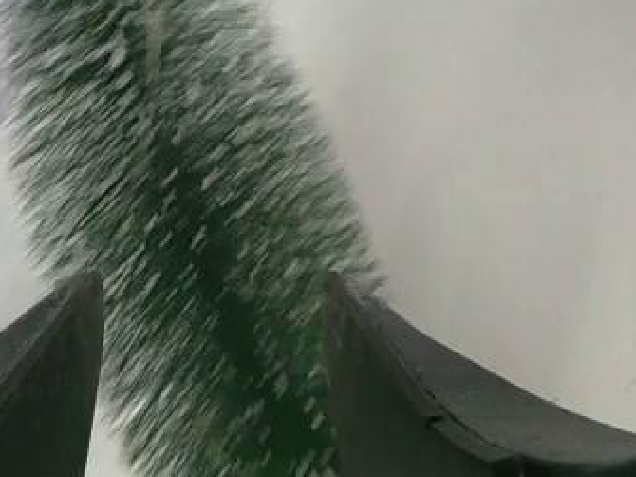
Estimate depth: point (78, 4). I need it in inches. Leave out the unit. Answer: 6.9
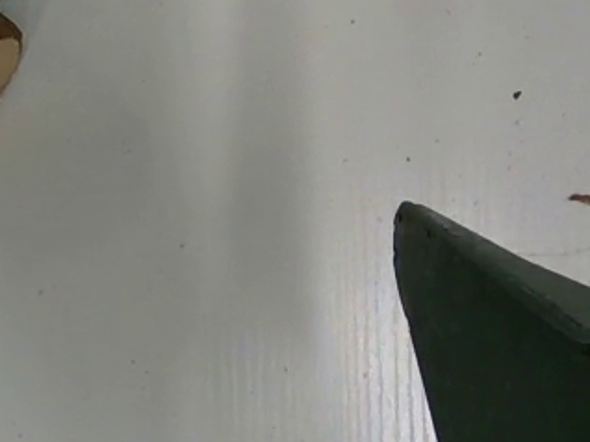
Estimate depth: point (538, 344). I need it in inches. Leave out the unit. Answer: 3.8
